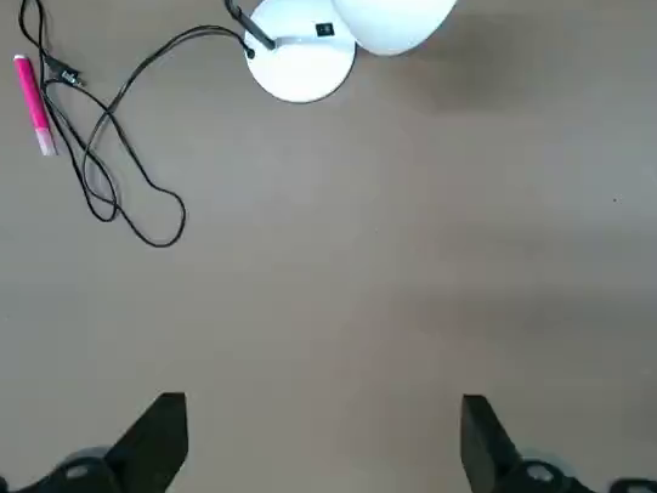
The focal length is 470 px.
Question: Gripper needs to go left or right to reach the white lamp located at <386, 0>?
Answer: Right, judging by the image.

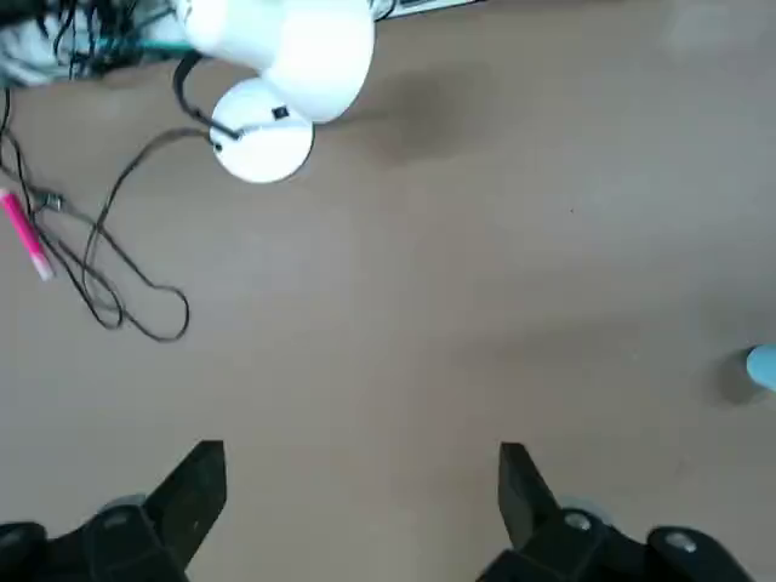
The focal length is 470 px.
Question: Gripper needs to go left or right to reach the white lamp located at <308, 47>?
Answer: Left, judging by the image.

